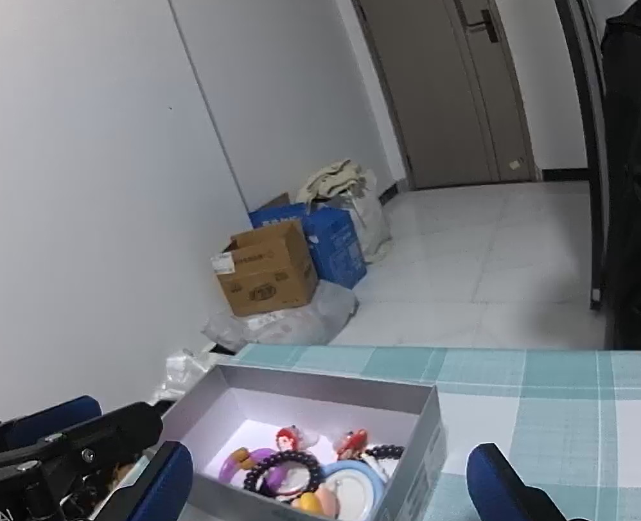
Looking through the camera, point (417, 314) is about one hundred nineteen centimetres away.
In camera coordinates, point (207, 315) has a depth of one hundred twenty-three centimetres.
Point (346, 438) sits twenty-four centimetres from the camera.
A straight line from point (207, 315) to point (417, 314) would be sixty-six centimetres long.
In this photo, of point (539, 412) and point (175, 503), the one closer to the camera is point (175, 503).
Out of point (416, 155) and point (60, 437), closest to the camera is point (60, 437).
